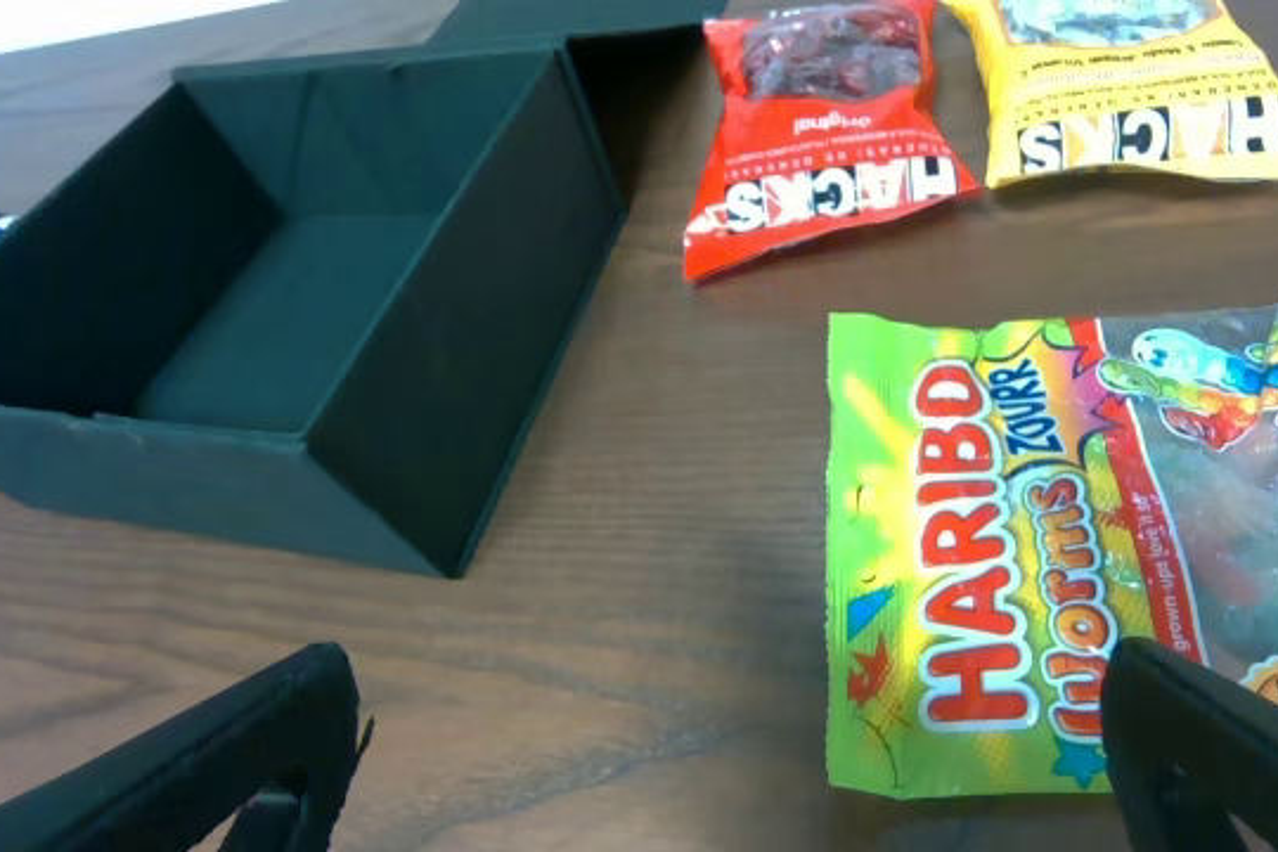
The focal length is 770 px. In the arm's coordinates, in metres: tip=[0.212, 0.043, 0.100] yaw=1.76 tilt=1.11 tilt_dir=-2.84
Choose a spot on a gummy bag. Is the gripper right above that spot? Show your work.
Gummy bag: pixel (1179, 476)
Spot straight below the gripper: below the picture
Gap right in the picture ≈ 0.100 m
Gap up in the picture ≈ 0.079 m
Picture right, in the arm's axes = (cos(yaw), sin(yaw)) = (cos(1.76), sin(1.76)) = (-0.188, 0.982)
Picture up, in the arm's axes = (-sin(yaw), cos(yaw)) = (-0.982, -0.188)
Move = gap right × picture right + gap up × picture up = 0.100 × (-0.188, 0.982) + 0.079 × (-0.982, -0.188) = (-0.096, 0.083) m
Goal = tip + move = (0.212, 0.043) + (-0.096, 0.083) = (0.116, 0.126) m
Distance to move = √((-0.096)² + 0.083²) = 0.127 m
Lined up (within 0.02 m)? 0.127 ≥ 0.02, so no
